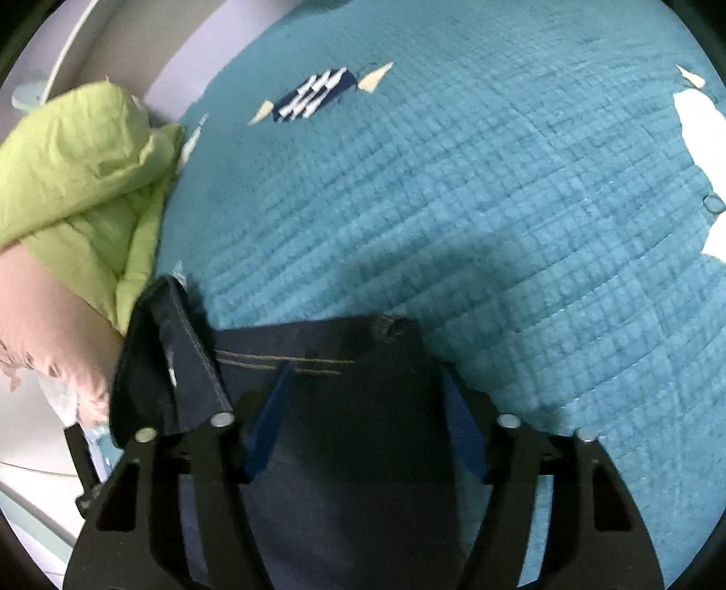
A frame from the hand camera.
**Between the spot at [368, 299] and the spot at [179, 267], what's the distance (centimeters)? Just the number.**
27.2

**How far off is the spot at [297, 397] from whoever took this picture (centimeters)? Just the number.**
16.1

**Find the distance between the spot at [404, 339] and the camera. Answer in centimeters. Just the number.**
13.9

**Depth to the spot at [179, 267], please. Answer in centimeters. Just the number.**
29.3

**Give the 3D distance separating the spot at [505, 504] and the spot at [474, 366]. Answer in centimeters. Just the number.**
7.9

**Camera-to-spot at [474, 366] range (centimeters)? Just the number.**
12.0

